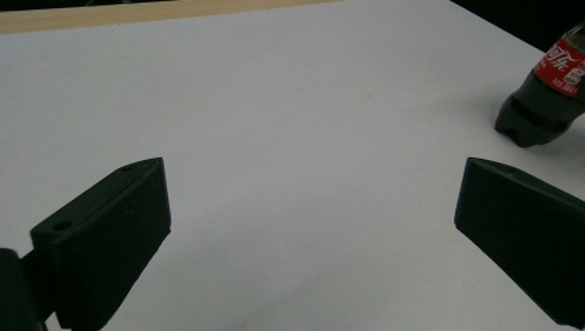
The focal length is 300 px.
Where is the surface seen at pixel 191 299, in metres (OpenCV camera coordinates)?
(-0.058, 0.077, 0.171)

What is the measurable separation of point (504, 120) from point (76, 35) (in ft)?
1.475

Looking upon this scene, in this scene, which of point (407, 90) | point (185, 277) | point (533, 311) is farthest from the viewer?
point (407, 90)

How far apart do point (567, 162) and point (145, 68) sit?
0.445m

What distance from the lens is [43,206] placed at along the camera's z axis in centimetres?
18.9

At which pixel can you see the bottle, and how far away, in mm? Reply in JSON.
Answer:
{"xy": [549, 95], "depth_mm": 273}

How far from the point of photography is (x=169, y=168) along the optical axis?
223 mm

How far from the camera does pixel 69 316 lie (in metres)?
0.059

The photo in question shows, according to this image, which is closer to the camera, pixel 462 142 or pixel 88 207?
pixel 88 207

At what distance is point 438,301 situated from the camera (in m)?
0.196

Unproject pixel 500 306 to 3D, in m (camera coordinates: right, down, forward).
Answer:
(0.141, 0.096, 0.202)

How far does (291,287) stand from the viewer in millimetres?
186

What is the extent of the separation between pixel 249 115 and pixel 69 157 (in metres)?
0.141

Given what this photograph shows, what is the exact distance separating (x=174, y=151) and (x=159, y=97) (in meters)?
0.066

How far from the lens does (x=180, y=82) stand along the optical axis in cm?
28.6

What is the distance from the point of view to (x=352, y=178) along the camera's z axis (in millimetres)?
249

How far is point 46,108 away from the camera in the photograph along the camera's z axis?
23.7 centimetres

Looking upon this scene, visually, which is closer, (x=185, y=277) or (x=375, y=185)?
(x=185, y=277)
